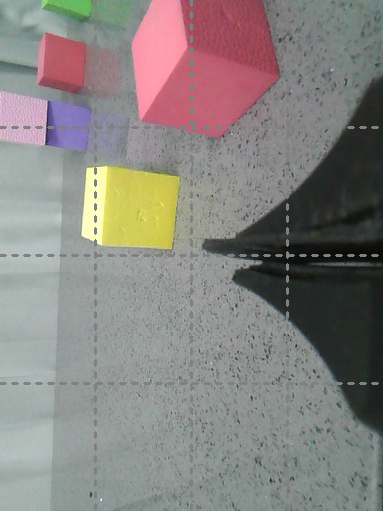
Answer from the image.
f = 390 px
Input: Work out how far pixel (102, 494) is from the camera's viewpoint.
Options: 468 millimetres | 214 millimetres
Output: 468 millimetres
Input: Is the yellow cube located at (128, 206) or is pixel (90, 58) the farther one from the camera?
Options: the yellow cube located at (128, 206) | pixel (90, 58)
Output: pixel (90, 58)
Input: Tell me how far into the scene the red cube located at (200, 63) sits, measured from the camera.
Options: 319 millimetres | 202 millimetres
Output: 202 millimetres
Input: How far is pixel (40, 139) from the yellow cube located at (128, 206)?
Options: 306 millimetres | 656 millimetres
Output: 306 millimetres
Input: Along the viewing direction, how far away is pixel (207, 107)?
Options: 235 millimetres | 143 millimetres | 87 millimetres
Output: 235 millimetres
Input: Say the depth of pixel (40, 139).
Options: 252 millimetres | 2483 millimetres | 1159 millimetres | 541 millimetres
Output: 541 millimetres
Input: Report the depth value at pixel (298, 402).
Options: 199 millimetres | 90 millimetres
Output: 199 millimetres
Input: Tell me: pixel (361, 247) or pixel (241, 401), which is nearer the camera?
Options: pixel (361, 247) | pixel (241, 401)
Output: pixel (361, 247)
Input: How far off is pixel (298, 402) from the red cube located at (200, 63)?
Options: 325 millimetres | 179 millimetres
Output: 179 millimetres
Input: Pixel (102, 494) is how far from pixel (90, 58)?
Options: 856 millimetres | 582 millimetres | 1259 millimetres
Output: 582 millimetres
